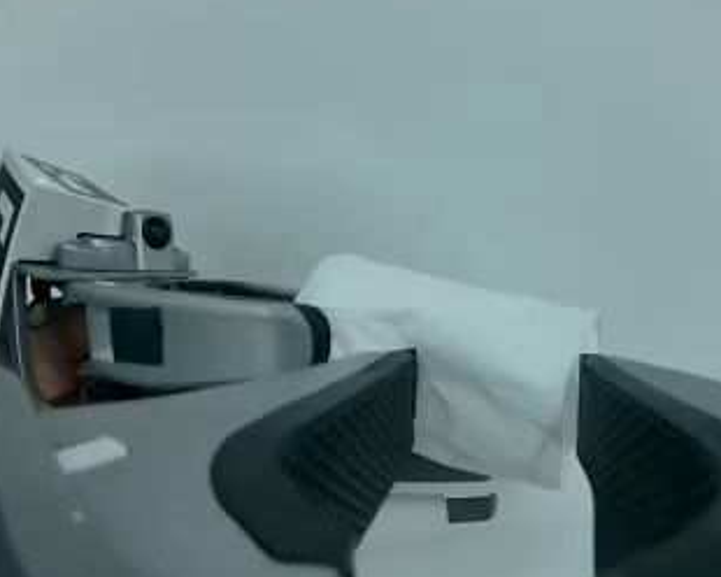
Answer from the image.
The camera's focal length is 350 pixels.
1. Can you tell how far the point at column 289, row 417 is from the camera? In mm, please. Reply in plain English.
That's 85mm.
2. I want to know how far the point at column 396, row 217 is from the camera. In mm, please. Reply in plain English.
About 350mm.
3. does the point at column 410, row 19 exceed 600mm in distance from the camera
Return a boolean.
false
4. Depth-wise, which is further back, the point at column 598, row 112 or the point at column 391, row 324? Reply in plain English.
The point at column 598, row 112, by depth.
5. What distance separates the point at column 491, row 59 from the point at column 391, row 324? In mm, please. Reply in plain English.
It comes to 369mm.
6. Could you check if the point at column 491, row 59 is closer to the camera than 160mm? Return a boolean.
false
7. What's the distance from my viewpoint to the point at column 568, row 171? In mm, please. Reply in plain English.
I'd estimate 322mm.
